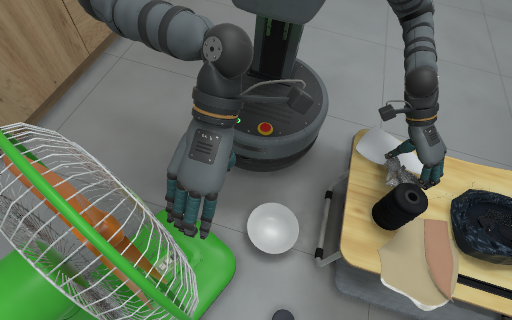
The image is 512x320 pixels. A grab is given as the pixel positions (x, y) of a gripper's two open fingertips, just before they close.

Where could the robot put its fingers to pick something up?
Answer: [[281, 234], [298, 242]]

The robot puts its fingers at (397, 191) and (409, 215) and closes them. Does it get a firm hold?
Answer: No

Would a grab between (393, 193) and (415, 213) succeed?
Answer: No

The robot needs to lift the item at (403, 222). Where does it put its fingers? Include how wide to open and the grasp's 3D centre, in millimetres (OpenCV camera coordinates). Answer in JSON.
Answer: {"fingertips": [[389, 187], [420, 220]], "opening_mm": 90, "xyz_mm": [322, 94, 608]}

